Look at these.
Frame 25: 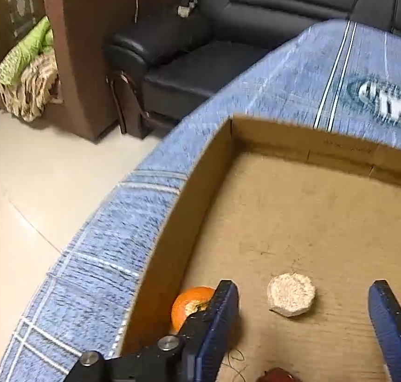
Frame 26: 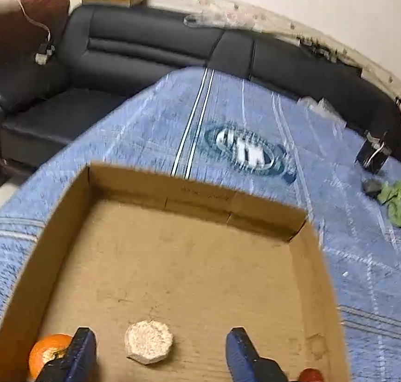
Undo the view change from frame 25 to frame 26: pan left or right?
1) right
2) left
2)
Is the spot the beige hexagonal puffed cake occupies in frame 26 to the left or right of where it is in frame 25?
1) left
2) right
1)
